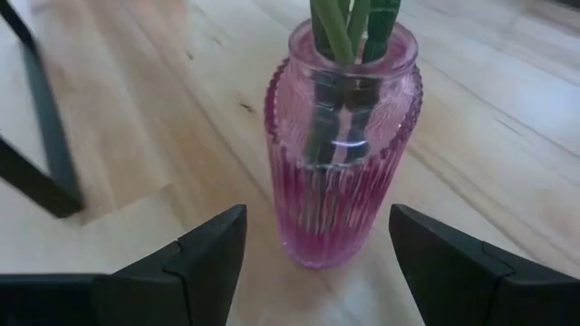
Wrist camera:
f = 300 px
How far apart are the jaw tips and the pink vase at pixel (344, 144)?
Roughly 42 mm.
